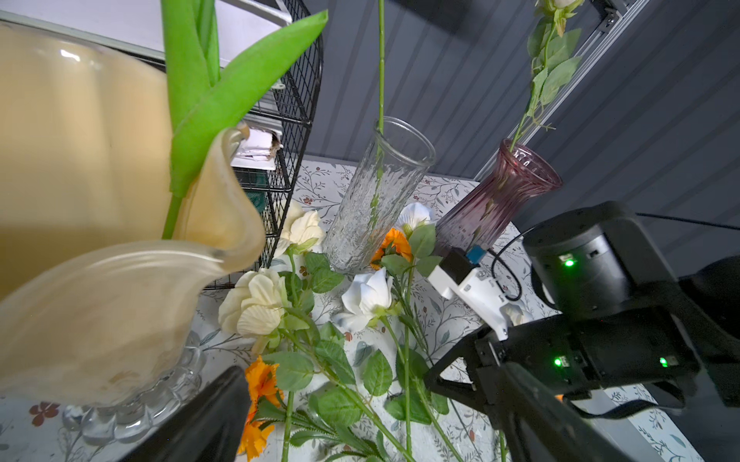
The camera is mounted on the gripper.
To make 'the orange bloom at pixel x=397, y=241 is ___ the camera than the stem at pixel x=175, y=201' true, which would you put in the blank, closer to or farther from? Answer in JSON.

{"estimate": "farther from"}

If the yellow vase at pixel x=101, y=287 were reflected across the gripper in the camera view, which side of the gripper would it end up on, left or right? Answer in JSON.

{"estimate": "right"}

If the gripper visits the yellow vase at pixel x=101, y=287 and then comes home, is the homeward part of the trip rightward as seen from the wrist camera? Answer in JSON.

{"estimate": "yes"}

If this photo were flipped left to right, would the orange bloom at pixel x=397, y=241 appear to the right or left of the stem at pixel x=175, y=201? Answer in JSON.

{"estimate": "left"}

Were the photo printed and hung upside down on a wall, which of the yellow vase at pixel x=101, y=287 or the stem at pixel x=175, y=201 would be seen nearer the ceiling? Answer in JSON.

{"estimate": "the yellow vase"}

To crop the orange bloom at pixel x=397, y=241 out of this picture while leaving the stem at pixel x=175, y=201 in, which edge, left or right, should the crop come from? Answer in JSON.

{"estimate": "right"}

